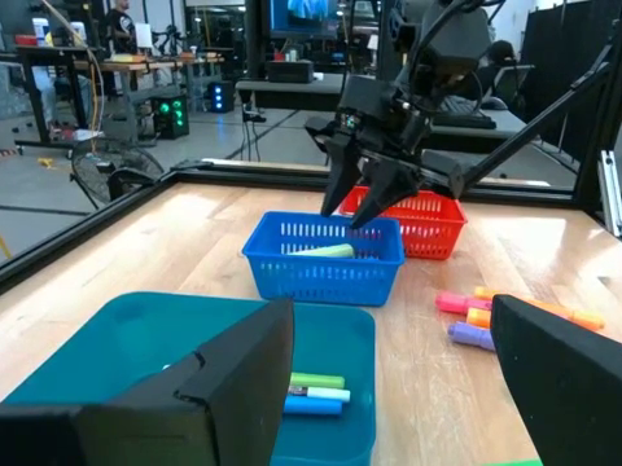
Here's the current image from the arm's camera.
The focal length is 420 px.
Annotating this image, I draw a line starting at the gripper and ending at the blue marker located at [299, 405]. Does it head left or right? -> left
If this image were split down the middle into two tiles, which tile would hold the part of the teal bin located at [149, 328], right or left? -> left
